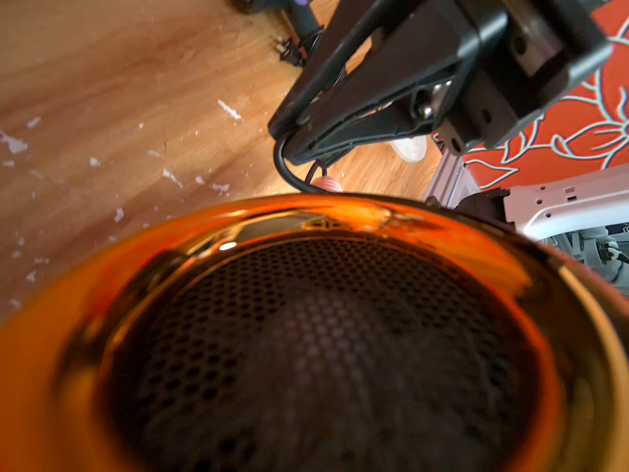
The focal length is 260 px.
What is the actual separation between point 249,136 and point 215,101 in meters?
0.06

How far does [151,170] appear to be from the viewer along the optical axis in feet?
0.98

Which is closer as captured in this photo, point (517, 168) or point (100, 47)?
point (100, 47)

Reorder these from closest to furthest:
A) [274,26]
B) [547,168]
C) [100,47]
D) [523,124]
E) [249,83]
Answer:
[523,124] → [100,47] → [249,83] → [274,26] → [547,168]

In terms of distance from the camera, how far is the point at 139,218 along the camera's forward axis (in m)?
0.28

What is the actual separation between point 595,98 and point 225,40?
651mm

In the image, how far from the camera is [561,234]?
32.4 centimetres

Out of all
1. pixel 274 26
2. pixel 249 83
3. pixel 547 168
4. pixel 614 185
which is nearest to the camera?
pixel 614 185

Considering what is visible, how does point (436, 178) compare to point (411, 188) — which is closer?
point (411, 188)

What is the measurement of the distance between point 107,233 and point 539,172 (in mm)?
765

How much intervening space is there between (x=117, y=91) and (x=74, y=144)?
0.08 meters

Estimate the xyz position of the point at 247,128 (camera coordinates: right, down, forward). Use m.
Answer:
(-0.097, -0.147, 0.388)

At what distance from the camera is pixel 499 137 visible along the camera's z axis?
11.9cm

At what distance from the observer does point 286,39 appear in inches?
19.61

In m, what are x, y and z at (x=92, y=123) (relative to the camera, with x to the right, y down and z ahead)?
(-0.230, -0.109, 0.283)

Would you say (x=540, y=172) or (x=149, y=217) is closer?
(x=149, y=217)

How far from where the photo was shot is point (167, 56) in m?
0.35

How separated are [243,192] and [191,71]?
0.576 feet

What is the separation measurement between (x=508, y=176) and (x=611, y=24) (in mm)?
275

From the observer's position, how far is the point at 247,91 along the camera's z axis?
1.345 ft

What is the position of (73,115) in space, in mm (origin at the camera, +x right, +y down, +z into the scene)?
(-243, -114, 276)

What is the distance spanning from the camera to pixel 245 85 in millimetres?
411

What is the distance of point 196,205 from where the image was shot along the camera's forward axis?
1.029 feet
